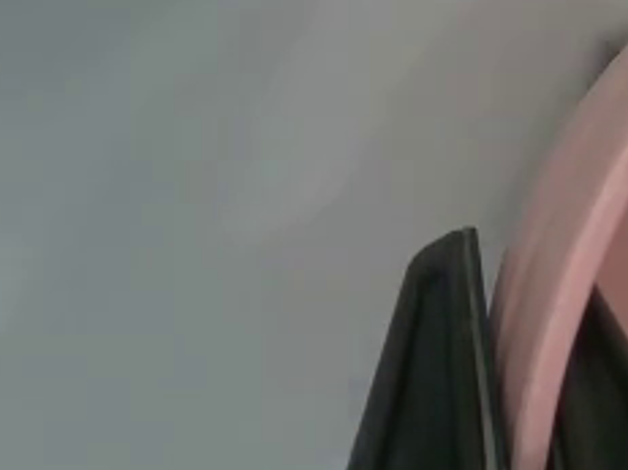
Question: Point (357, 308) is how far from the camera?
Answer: Roughly 19.3 cm from the viewpoint.

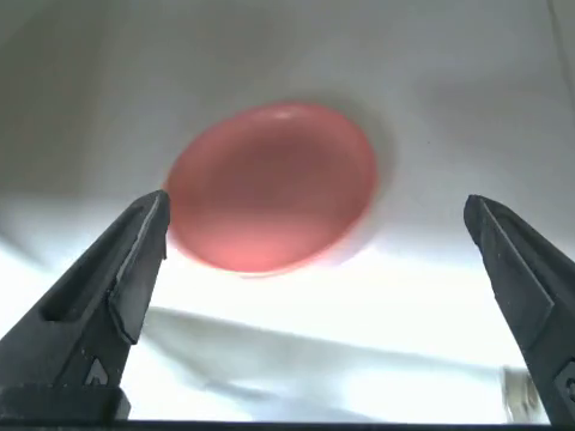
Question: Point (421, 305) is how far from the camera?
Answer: Roughly 25.4 cm from the viewpoint.

